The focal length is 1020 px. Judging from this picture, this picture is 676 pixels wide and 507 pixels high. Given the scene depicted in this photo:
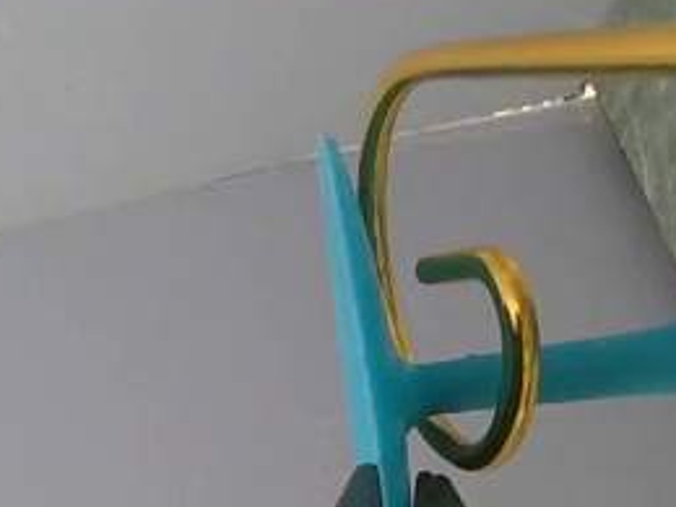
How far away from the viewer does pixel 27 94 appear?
48.8cm

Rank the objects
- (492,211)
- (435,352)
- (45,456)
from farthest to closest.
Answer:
(492,211)
(435,352)
(45,456)

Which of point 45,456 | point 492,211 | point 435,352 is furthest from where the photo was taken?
point 492,211

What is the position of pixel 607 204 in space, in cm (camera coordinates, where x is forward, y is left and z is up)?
(62.6, -16.7, 3.0)

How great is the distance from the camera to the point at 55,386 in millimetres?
531

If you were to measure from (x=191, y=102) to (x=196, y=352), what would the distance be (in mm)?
130

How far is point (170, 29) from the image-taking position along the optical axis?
0.484m

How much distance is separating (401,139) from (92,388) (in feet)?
0.778

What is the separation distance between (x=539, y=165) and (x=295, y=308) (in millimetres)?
184

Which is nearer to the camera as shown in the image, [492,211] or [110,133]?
[110,133]

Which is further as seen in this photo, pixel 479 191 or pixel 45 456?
pixel 479 191

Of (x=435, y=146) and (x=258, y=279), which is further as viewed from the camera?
(x=435, y=146)

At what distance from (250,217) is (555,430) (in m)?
0.210

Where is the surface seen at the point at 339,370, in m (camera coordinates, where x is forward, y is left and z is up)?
(0.552, -0.001, -0.064)

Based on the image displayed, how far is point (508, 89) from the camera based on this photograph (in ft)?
2.068

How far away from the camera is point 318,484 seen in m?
0.522

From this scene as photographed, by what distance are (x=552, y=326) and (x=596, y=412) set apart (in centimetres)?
5.6

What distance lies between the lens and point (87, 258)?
1.859 feet

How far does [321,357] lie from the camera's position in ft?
1.823

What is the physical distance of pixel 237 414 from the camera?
0.535 m

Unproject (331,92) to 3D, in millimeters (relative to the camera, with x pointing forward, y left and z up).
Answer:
(568, 2, 87)

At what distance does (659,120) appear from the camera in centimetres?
55.8

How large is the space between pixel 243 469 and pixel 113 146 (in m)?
0.179
